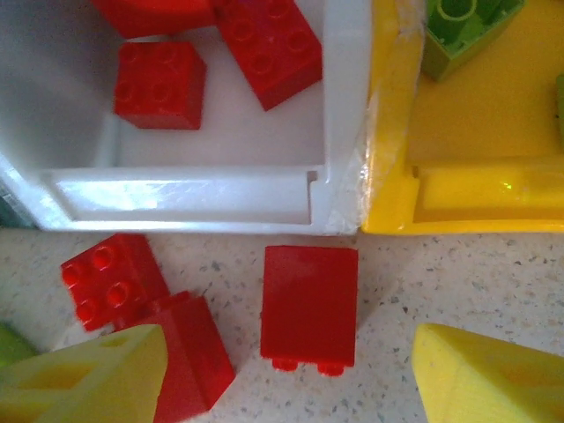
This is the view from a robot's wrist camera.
To put the white bin at (176,198) dead centre, is aiming the camera a bit more to the right the correct fix?

No

If you push the white bin at (176,198) toward the centre of the photo, on which side of it are you, left or right?

Left

